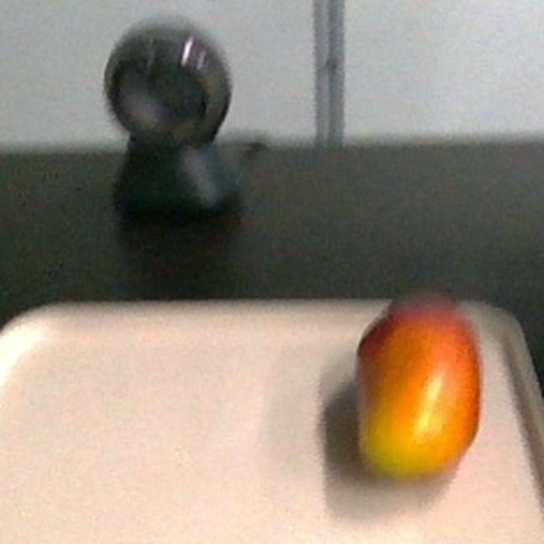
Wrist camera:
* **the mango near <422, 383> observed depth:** 42.6 centimetres
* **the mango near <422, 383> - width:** 5.7 centimetres
